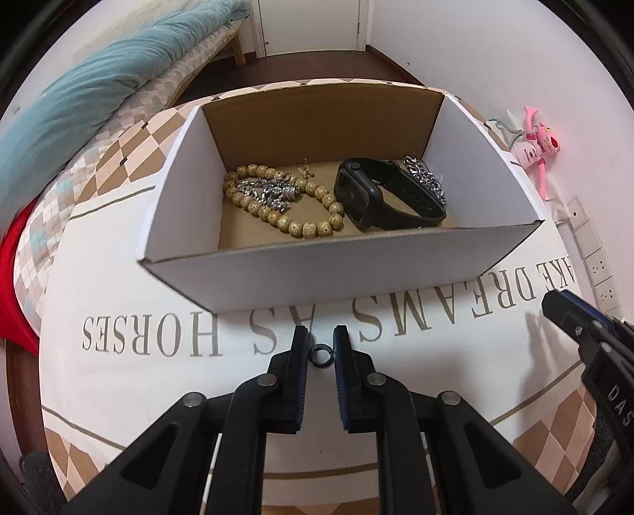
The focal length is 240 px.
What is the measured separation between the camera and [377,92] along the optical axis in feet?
0.425

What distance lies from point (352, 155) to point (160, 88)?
55.0 centimetres

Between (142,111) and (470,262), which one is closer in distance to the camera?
(470,262)

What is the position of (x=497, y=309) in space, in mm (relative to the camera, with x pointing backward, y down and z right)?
(-134, 28, 123)

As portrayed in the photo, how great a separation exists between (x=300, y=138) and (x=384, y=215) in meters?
0.085

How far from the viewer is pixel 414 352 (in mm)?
126

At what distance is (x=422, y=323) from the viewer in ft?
0.436

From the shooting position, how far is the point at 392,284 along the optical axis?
0.123 m

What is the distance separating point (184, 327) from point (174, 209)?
0.248ft

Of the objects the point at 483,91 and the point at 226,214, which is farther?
the point at 483,91

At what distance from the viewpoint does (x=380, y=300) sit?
0.139 meters

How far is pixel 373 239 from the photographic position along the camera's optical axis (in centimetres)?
7.7

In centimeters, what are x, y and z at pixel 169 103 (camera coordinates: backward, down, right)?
(-40.0, -39.7, -36.0)

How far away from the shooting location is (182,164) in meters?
0.104

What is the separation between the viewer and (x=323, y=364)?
123 mm

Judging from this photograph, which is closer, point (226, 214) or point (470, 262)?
point (470, 262)

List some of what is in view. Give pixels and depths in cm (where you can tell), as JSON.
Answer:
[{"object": "small black ring", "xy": [321, 355]}, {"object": "open white cardboard box", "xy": [277, 277], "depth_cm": 9.7}, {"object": "silver chain", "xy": [426, 180]}, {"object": "teal duvet", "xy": [79, 99]}, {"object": "wooden bead bracelet", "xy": [277, 202]}, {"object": "black smartwatch", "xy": [380, 198], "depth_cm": 13.2}]

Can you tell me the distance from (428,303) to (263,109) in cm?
16.4
